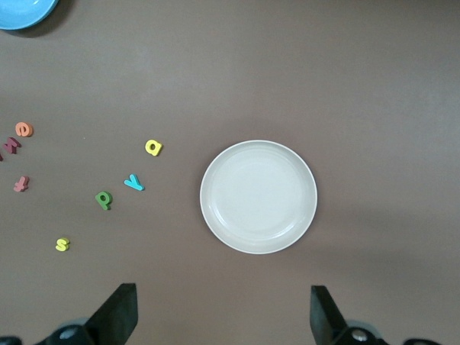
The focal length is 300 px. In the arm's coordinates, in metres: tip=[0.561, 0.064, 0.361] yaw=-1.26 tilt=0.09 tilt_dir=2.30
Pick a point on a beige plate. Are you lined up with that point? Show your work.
Beige plate: at (259, 196)
Going straight down, the gripper lands at: (254, 187)
Error right in the picture ≈ 0.009 m
Error up in the picture ≈ -0.017 m
Picture right, in the arm's axes = (cos(yaw), sin(yaw)) = (cos(-1.26), sin(-1.26)) = (0.306, -0.952)
Picture up, in the arm's axes = (-sin(yaw), cos(yaw)) = (0.952, 0.306)
Move = error right × picture right + error up × picture up = 0.009 × (0.306, -0.952) + (-0.017) × (0.952, 0.306) = (-0.013, -0.014) m
Target = tip + move = (0.561, 0.064) + (-0.013, -0.014) = (0.548, 0.050) m
Length of the move = √((-0.013)² + (-0.014)²) = 0.019 m
Lined up (within 0.02 m)? 0.019 < 0.02, so yes
